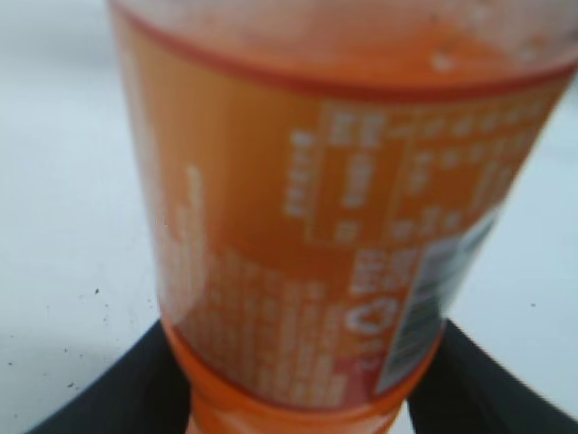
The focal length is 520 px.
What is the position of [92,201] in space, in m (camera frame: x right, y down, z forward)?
(-0.084, -0.007, 0.223)

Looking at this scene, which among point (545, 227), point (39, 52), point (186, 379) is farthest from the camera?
point (39, 52)

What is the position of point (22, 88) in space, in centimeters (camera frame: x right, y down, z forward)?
(-14.4, -6.9, 28.1)

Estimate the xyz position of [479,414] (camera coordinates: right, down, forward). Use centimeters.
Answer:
(2.9, 2.9, 8.0)

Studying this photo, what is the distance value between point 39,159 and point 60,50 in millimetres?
106

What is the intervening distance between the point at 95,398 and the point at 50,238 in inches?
5.46

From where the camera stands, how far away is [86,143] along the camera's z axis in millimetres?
251

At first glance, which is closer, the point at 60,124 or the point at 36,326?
the point at 36,326

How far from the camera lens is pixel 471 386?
0.283 ft

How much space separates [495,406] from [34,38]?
33.6 centimetres

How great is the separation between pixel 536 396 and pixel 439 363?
0.017 m

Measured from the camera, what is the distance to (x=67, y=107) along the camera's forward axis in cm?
27.1

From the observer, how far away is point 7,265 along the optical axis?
0.194m

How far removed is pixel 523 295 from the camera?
20.5 centimetres

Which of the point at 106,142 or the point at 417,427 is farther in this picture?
the point at 106,142

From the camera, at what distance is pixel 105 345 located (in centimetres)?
17.3

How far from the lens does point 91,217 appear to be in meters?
0.216

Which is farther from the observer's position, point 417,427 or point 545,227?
point 545,227

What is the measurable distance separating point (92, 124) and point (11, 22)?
0.436 ft

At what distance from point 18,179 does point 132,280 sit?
8.0cm

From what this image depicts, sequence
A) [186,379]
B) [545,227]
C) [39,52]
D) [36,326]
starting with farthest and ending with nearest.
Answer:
[39,52], [545,227], [36,326], [186,379]

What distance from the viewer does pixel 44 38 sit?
32.2 cm

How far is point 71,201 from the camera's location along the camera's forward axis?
0.728 ft
